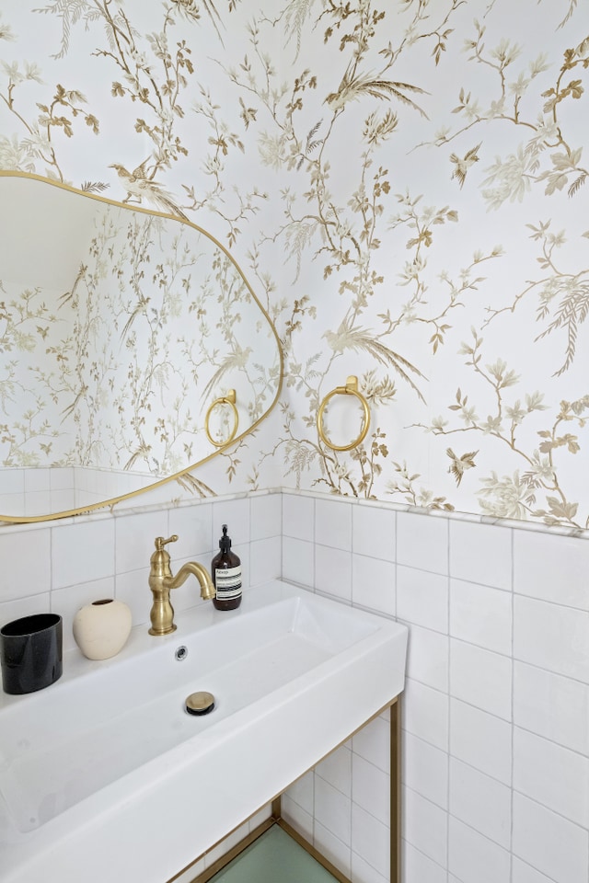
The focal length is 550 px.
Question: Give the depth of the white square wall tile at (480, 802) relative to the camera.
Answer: Depth: 1.060 metres.

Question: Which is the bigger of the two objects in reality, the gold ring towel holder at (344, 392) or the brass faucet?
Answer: It'd be the brass faucet.

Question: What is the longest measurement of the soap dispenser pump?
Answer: Roughly 0.190 metres.

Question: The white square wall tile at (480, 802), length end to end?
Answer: Maybe 0.203 metres.

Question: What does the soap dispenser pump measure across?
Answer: About 0.064 metres.

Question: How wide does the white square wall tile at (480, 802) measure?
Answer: I'd put it at 0.110 metres.

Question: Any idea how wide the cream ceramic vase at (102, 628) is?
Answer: Something like 0.104 metres.

